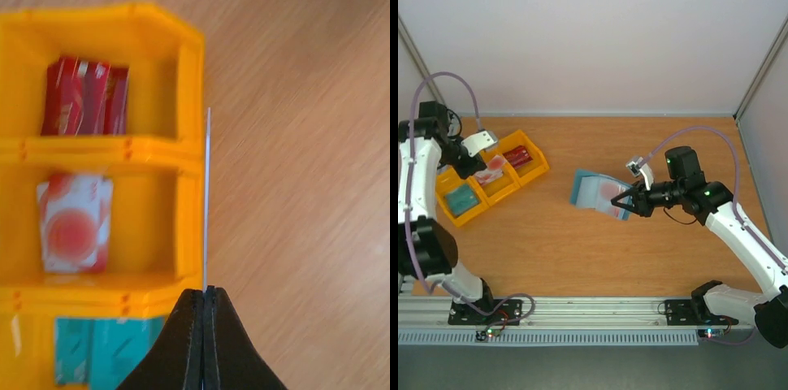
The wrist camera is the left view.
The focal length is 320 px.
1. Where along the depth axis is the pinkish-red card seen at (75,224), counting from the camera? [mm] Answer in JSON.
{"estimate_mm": 311}
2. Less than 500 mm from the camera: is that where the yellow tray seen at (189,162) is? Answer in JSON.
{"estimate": true}
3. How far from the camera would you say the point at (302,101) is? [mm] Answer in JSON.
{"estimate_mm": 317}
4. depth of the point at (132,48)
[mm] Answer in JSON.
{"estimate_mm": 303}
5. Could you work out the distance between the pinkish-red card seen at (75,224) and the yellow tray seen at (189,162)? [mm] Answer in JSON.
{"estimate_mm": 128}
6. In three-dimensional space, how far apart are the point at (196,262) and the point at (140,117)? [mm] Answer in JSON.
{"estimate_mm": 156}
